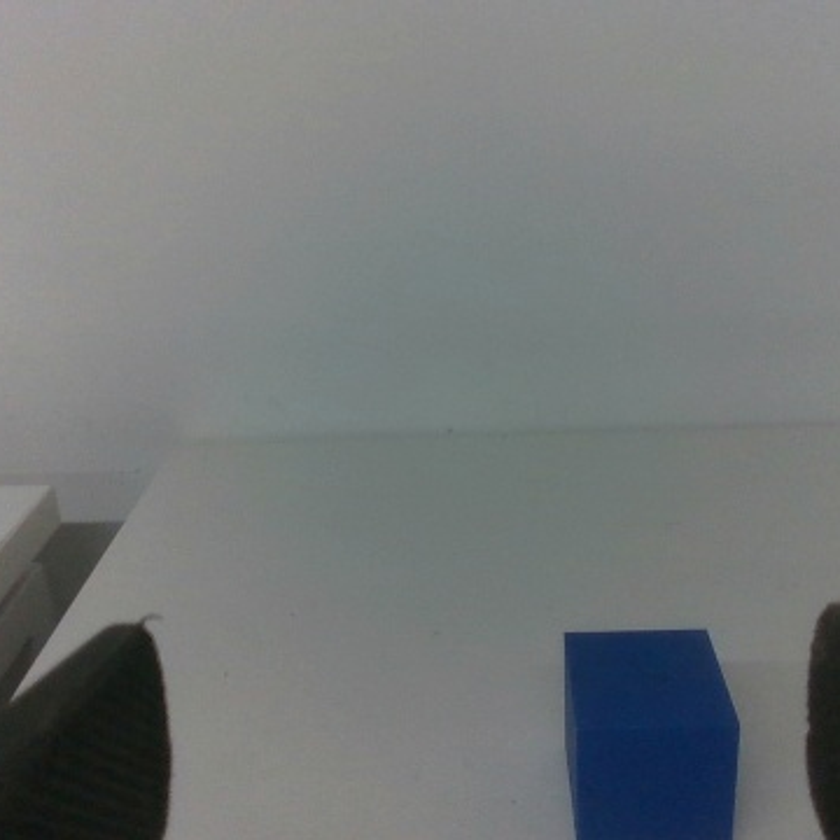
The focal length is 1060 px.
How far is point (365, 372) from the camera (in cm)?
63.5
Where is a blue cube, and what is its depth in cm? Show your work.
Pixel: (652, 719)
Endpoints: (568, 735), (738, 735)
Span in pixels = 738 - 568 = 170 px
Physical span ≈ 5.0 cm
Depth = focal length · physical span / span in pixels = 1060 · 5.0 / 170 = 31.2 cm
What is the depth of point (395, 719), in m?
0.411
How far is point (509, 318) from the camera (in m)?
0.617
